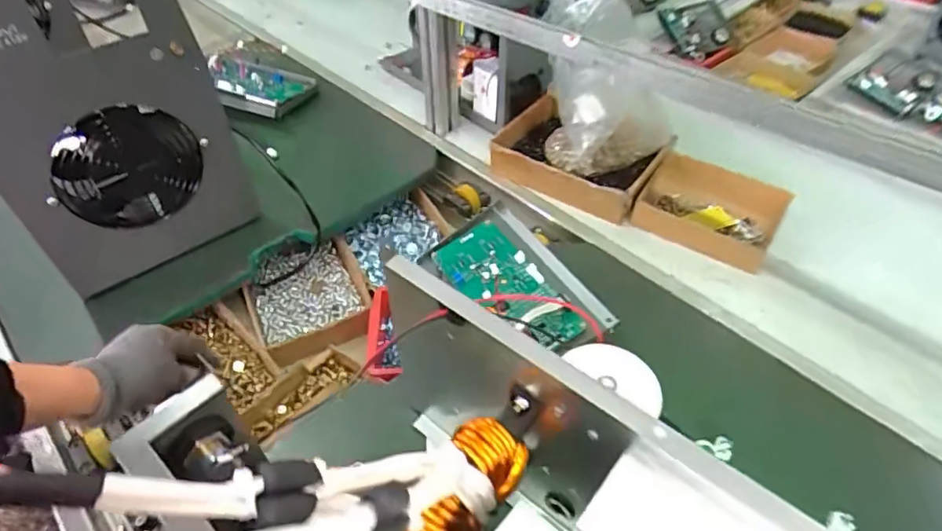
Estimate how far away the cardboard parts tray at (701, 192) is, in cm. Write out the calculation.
Edge pixels: (646, 182), (775, 235)
Actual size: about 18.5 cm
Apparent size = sqrt((775 - 646)^2 + (235 - 182)^2) = 139 px
Focal length: about 560 px
Distance from the camera = focal length * actual size / apparent size = 560 * 18.5 / 139 = 74.5 cm
